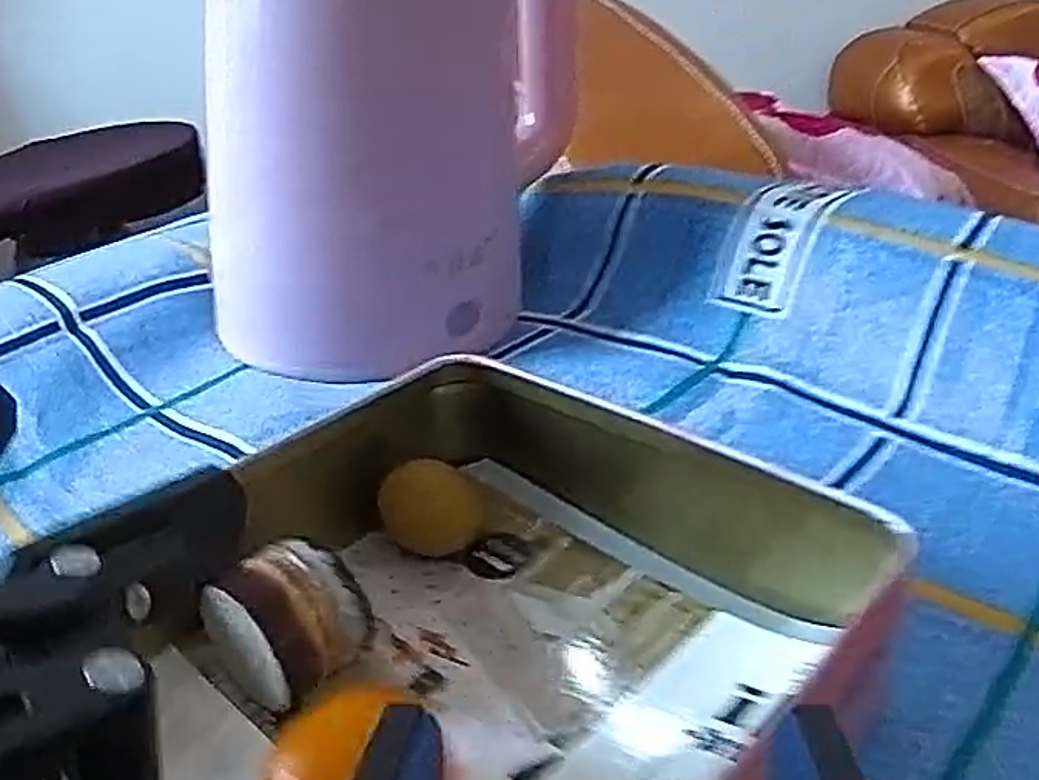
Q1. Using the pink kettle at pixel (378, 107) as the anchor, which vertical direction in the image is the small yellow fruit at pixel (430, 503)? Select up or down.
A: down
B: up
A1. A

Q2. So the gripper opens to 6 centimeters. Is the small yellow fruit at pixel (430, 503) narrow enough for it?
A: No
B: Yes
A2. B

